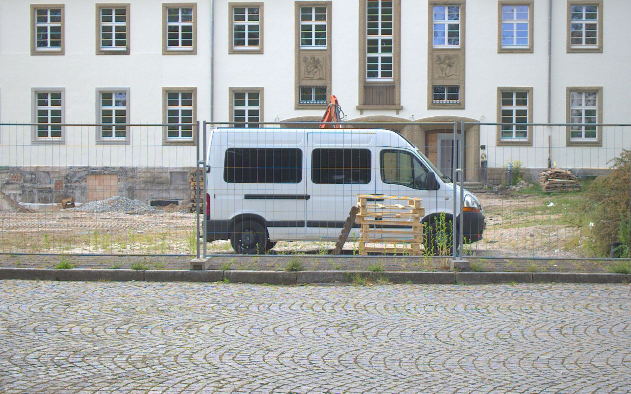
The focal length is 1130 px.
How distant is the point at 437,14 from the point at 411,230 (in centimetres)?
2955

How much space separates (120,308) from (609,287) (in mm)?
6513

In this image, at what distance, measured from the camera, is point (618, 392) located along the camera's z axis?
745 cm

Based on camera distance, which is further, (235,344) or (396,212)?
(396,212)

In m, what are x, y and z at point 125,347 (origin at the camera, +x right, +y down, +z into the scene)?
(-1.53, 1.25, 9.15)

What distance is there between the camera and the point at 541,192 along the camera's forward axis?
139ft

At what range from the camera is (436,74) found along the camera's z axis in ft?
161

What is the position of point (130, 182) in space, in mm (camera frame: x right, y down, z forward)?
(-8125, -486, 50148)

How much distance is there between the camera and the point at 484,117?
48829 millimetres

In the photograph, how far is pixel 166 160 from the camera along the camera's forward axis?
164 feet

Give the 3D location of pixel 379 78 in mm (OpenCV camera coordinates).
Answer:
(2909, -4985, 49397)

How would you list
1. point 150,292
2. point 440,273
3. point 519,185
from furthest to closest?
1. point 519,185
2. point 440,273
3. point 150,292

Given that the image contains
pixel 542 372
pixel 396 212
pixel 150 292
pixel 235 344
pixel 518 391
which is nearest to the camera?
pixel 518 391

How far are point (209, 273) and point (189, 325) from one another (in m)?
4.85

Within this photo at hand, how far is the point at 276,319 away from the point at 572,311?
3.07 meters

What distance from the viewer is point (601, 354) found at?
888cm

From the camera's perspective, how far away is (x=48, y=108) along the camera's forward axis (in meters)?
50.5

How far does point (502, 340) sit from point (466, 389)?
207 centimetres

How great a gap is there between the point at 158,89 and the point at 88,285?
36261 millimetres

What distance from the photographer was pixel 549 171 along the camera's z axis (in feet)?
160

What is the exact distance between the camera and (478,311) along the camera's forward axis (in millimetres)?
11615

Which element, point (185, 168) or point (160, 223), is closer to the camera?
point (160, 223)

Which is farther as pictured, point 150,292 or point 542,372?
point 150,292
